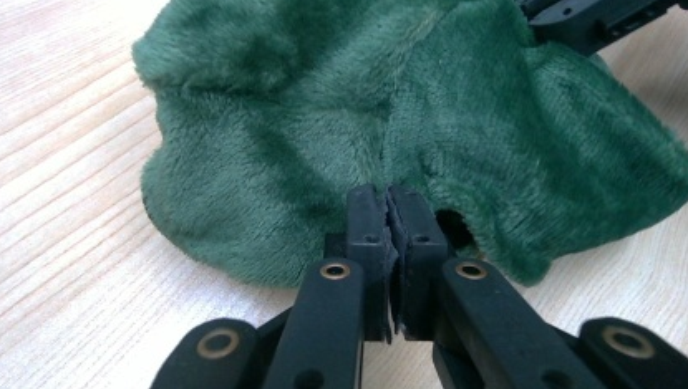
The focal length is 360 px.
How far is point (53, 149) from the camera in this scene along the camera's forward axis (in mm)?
143

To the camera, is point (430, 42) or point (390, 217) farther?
point (430, 42)

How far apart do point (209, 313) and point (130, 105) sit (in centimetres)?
9.8

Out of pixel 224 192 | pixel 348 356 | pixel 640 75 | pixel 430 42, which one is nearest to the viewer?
pixel 348 356

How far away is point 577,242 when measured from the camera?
0.118 meters

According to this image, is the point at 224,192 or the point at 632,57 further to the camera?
the point at 632,57

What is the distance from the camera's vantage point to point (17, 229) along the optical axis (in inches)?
5.06

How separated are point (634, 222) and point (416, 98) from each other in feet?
0.279

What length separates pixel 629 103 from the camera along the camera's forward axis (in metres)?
0.104

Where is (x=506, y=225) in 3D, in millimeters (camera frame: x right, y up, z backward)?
(46, -9, -103)

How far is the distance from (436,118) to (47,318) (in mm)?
145

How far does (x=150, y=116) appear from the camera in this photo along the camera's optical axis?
0.504 feet

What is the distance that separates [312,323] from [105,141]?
13.7cm

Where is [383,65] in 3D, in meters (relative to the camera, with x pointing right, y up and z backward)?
(0.013, 0.042, -0.117)

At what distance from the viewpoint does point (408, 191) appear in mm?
98

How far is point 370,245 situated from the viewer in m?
0.074

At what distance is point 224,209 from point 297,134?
0.094 ft

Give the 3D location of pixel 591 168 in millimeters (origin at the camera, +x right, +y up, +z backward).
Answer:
(82, 9, -119)

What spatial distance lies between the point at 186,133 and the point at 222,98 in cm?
1.3

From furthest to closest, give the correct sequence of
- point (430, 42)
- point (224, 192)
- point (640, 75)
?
point (640, 75)
point (430, 42)
point (224, 192)

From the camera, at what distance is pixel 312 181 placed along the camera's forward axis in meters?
0.099

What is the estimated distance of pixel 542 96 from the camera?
11.0 centimetres

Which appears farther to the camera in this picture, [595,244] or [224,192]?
[595,244]
